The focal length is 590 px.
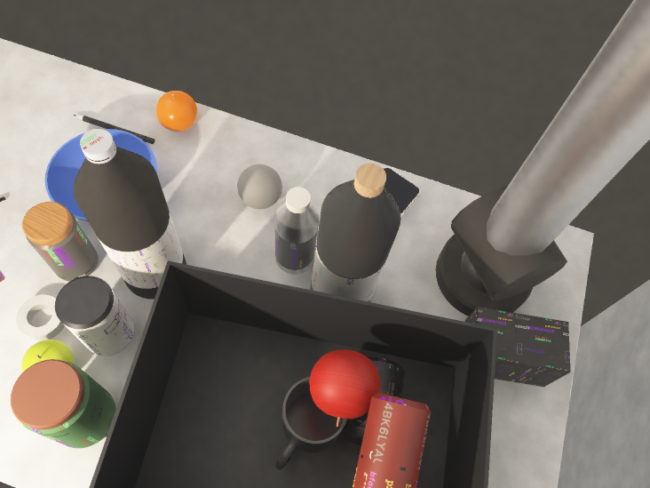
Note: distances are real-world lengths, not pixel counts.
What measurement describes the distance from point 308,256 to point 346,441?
9.76 inches

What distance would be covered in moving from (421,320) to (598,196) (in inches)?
56.53

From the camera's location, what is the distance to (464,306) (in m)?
0.830

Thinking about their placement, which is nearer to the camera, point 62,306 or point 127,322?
point 62,306

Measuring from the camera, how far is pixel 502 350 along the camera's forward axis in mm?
745

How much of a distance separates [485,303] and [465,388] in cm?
14.0

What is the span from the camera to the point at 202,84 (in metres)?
1.954

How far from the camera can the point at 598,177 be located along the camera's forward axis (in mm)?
560

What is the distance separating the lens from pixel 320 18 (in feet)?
6.970

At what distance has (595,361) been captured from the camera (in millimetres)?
1114

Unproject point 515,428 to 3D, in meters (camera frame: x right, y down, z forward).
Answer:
(0.253, 0.244, 0.789)

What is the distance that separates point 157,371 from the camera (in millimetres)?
715

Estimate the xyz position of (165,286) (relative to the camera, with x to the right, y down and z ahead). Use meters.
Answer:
(-0.180, 0.048, 0.673)

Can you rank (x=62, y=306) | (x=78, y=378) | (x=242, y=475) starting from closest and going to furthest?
(x=78, y=378) < (x=62, y=306) < (x=242, y=475)

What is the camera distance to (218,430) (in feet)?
2.487

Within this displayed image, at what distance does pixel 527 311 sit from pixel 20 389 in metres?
0.659

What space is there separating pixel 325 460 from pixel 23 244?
0.519m

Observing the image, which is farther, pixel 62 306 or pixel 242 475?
pixel 242 475

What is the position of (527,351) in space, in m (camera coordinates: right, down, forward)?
(0.256, 0.136, 0.747)

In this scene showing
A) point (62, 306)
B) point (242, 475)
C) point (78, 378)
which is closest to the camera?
point (78, 378)

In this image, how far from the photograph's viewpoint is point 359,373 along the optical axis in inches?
25.13

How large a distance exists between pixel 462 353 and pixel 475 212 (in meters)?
0.179
